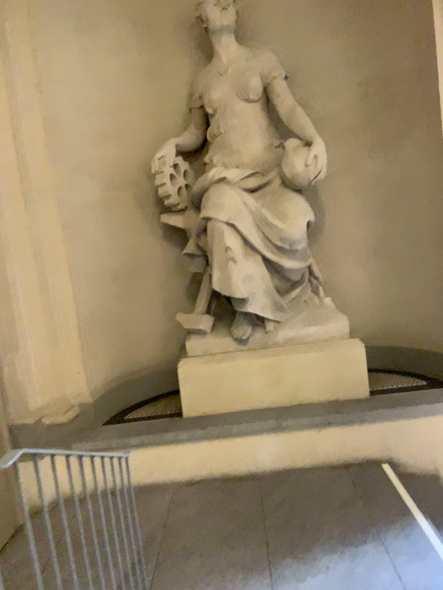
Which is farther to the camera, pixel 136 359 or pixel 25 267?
pixel 136 359

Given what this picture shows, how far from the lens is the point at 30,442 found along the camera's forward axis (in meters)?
3.76

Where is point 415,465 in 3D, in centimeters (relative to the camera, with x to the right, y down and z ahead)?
(156, 140, 400)

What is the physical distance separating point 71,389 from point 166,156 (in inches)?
86.0

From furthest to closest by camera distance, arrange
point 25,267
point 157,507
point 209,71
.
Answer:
point 209,71
point 25,267
point 157,507

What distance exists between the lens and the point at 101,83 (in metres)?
4.56

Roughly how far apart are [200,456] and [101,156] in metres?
2.83

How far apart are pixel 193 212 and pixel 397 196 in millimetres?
1844

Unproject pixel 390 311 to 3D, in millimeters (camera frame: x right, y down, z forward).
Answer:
(1618, 173, 4762)

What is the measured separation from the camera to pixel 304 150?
3.91m

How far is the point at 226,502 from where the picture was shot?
366 cm

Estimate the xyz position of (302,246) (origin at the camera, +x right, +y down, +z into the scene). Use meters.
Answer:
(0.65, -0.38, 4.03)

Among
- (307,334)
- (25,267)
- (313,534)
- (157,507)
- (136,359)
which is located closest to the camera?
(313,534)

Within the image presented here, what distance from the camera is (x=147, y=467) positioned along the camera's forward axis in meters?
4.03

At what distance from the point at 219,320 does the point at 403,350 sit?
71.8 inches

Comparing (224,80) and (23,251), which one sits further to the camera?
(224,80)

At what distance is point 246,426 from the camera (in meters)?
3.92

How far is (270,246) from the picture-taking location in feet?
13.0

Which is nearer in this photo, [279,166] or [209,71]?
[279,166]

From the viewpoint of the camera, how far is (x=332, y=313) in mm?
4309

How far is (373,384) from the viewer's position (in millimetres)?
4434

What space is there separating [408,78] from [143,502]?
406 centimetres

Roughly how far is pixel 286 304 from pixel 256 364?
2.00 feet
